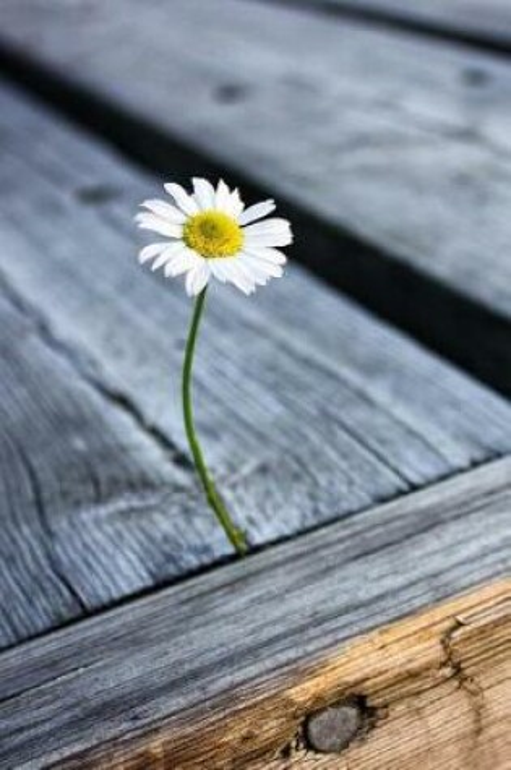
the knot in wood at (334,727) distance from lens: 45.9 cm.
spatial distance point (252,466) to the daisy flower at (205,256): 13.2 cm.
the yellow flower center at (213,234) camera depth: 46.1 cm.
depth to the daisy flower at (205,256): 45.8 cm.
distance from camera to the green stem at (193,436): 48.0 cm.
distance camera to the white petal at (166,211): 46.1 cm.
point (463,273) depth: 67.4 cm.
